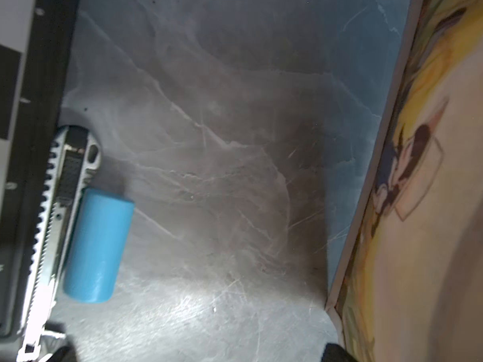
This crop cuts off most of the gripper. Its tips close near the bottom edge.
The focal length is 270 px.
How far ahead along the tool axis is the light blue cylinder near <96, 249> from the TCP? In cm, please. 6.2 centimetres ahead.
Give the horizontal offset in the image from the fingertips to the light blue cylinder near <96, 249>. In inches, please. 2.3 inches left, approximately.
